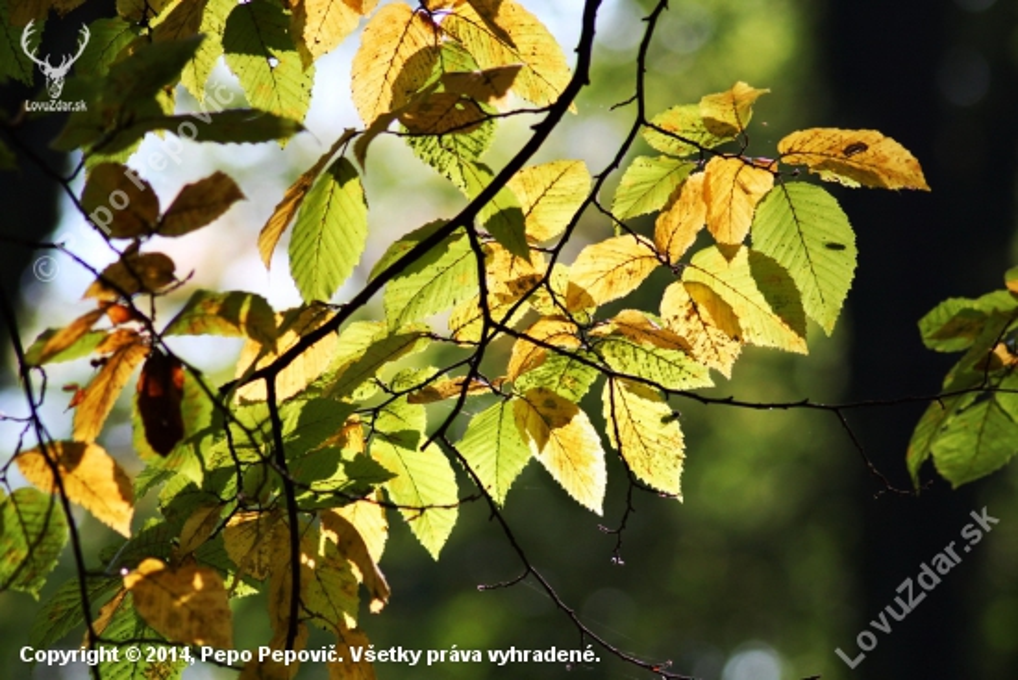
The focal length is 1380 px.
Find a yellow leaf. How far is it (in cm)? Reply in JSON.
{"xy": [854, 158], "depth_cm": 63.5}
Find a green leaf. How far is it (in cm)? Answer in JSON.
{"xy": [415, 475], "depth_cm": 69.7}
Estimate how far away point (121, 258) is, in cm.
53.3
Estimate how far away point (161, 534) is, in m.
0.638
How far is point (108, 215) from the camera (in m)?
0.536
